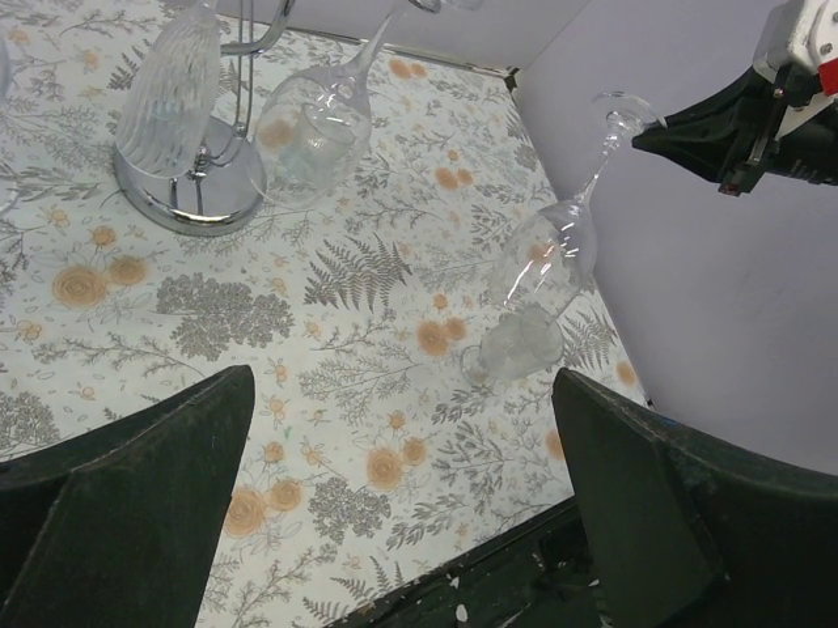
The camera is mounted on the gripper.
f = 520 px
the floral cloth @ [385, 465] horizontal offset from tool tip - 0.023 m to the left
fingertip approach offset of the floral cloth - 0.139 m
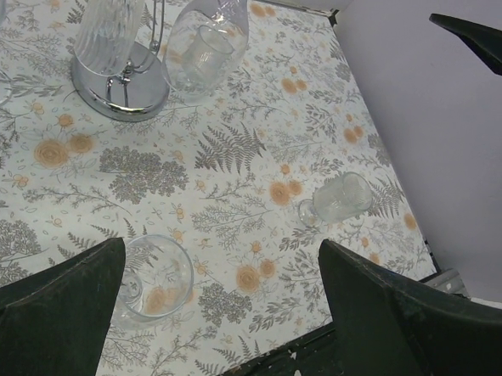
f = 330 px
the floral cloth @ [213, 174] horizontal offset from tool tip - 0.020 m to the left
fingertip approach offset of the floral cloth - 0.306 m
